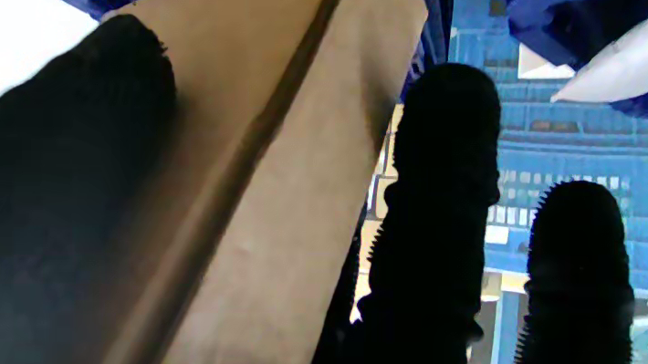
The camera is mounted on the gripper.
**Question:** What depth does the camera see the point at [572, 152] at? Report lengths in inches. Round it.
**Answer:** About 17 inches from the camera.

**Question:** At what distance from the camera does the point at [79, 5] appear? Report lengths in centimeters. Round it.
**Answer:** It's 28 centimeters away.

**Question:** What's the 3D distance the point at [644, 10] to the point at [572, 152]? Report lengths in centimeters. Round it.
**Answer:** I'd say 20 centimeters.

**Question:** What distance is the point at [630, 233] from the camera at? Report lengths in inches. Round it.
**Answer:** Maybe 16 inches.

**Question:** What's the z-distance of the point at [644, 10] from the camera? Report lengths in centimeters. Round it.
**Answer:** It's roughly 25 centimeters from the lens.

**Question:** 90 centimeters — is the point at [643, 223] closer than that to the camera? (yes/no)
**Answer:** Yes.

